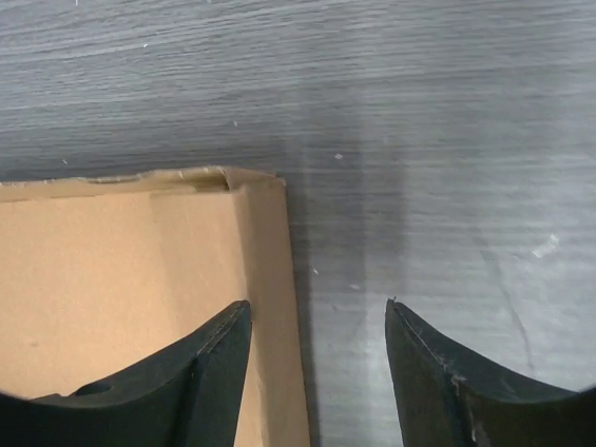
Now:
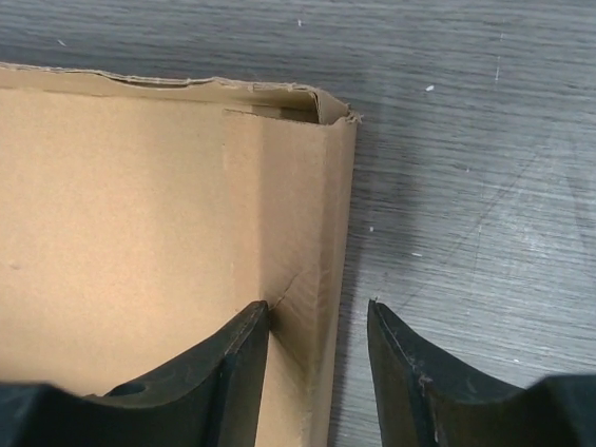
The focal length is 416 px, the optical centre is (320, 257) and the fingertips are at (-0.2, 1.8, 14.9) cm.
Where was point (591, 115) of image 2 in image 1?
[463, 159]
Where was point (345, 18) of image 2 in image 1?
[268, 116]
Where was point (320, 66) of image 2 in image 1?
[256, 152]
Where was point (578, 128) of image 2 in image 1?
[456, 170]
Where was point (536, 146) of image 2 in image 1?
[427, 187]
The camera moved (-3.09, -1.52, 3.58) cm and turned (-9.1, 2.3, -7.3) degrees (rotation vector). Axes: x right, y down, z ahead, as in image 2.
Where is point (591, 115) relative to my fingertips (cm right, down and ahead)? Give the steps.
Match in image 1: (463, 159)
Lens distortion: small
With the camera's turn undone = (463, 159) rotated by (9.1, -2.3, 7.3) degrees = (467, 107)
Parallax in x = 467 - 591 = -124 px
Pixels from centre = 467 - 320 = 147 px
Depth = (focal length * move right - pixels from centre * move ahead) / parallax = (416 * (-3.09) - 147 * 3.58) / (-124) = (-1285.44 - 526.26) / (-124) = -1811.7 / (-124) = 14.6 cm
Right of the camera = (x - centre x) * depth / focal length = (591 - 320) * 14.6 / 416 = 9.5 cm
Down from the camera = (y - centre y) * depth / focal length = (115 - 257) * 14.6 / 416 = -5.0 cm
Offset = (right, down, depth) - fingertips = (9.5, -5.0, 14.6) - (-0.2, 1.8, 14.9) = (9.7, -6.8, -0.3) cm
If I closed now, would that point be between the fingertips? no
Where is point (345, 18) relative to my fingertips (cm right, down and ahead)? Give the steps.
Match in image 1: (268, 116)
Lens distortion: small
With the camera's turn undone = (268, 116) rotated by (9.1, -2.3, 7.3) degrees = (271, 29)
Parallax in x = 271 - 345 = -74 px
Pixels from centre = 271 - 320 = -49 px
Depth = (focal length * move right - pixels from centre * move ahead) / parallax = (416 * (-3.09) - (-49) * 3.58) / (-74) = (-1285.44 - (-175.42)) / (-74) = -1110.02 / (-74) = 15.0 cm
Right of the camera = (x - centre x) * depth / focal length = (345 - 320) * 15.0 / 416 = 0.9 cm
Down from the camera = (y - centre y) * depth / focal length = (18 - 257) * 15.0 / 416 = -8.6 cm
Offset = (right, down, depth) - fingertips = (0.9, -8.6, 15.0) - (-0.2, 1.8, 14.9) = (1.1, -10.4, 0.1) cm
If I closed now, would that point be between the fingertips? no
